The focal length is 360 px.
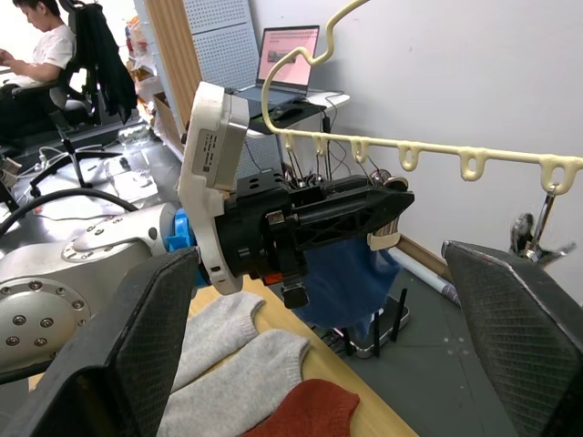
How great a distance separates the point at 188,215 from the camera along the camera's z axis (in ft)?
0.587

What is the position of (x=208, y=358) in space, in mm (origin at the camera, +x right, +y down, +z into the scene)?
(-86, 149, 368)

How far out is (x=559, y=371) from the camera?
62 mm

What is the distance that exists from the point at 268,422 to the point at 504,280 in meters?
0.293

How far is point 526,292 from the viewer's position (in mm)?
70

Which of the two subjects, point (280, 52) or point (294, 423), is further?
point (280, 52)

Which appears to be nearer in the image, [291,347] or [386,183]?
[386,183]

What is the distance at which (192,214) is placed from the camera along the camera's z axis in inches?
7.02

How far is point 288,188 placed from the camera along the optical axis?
20.1 centimetres

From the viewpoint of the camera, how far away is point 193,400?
336 millimetres

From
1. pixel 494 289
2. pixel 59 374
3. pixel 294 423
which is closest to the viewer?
pixel 59 374

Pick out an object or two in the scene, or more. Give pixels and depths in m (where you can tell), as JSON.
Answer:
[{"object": "blue sock", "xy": [342, 283], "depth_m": 0.255}, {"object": "laptop", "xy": [287, 68]}, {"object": "person", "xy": [36, 55]}]

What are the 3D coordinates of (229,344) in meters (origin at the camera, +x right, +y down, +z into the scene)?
(-0.066, 0.138, 0.377)

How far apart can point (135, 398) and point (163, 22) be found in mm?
464

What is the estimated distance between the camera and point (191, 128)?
0.514 feet

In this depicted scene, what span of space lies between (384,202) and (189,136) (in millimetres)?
105

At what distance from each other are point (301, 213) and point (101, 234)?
0.368ft

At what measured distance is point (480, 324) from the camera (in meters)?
0.086
